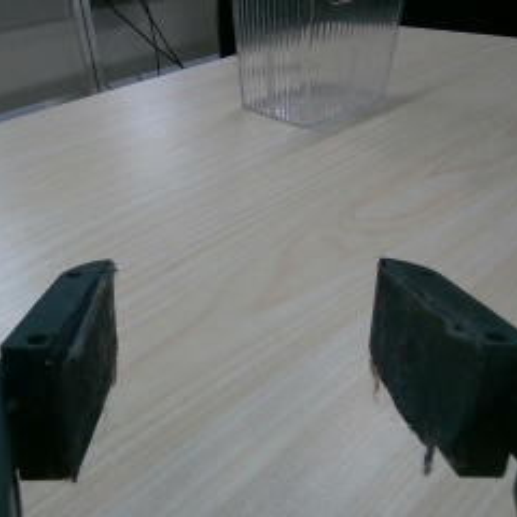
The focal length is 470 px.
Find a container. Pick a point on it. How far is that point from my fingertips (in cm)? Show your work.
Where the fingertips would meet: pixel (248, 289), depth ≈ 11.4 cm
Container: pixel (315, 44), depth ≈ 31.7 cm
Forward = object depth − fingertip depth = 31.7 − 11.4 = 20.3 cm
Right of the fingertips ≈ 6.3 cm
Down from the fingertips ≈ -15.4 cm
Total distance = √(forward² + right² + down²) = √(20.3² + 6.3² + (-15.4)²) = 26.2 cm
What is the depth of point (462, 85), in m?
0.406
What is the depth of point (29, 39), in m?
1.325
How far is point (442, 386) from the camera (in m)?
0.076
